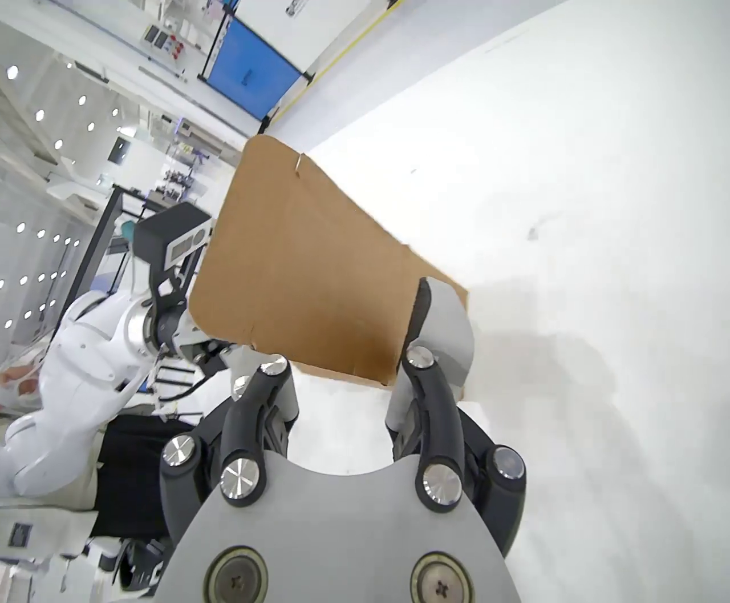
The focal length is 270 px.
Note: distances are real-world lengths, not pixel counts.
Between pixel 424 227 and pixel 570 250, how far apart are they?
0.126m

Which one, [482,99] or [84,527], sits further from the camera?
[84,527]

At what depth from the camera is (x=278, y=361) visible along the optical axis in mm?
95

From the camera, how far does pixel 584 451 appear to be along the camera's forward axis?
4.97 inches

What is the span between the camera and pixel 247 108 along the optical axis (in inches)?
147.20

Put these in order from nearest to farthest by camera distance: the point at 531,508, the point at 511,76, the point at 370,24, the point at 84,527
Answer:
the point at 531,508
the point at 511,76
the point at 84,527
the point at 370,24

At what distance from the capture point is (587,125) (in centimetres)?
16.8

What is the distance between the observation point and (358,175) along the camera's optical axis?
15.28 inches

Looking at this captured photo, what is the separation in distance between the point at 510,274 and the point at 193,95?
183.02 inches

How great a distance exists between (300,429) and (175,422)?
0.746m

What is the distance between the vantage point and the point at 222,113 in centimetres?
366.3

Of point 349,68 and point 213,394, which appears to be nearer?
point 213,394

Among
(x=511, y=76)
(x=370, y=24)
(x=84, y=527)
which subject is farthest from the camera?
(x=370, y=24)

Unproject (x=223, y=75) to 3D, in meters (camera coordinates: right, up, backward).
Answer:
(-1.579, 2.742, -3.263)

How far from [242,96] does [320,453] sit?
14.966 feet

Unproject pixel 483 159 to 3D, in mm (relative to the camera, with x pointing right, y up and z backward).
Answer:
(114, 118, -229)

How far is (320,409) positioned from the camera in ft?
0.974

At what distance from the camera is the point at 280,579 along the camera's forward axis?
0.152ft

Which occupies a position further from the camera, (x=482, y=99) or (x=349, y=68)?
(x=349, y=68)

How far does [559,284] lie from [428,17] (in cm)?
242.2

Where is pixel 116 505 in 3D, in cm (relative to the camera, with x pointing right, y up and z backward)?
(-55.3, -49.5, -60.8)

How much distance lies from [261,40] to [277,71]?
13.57 inches

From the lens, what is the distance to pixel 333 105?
2443 millimetres
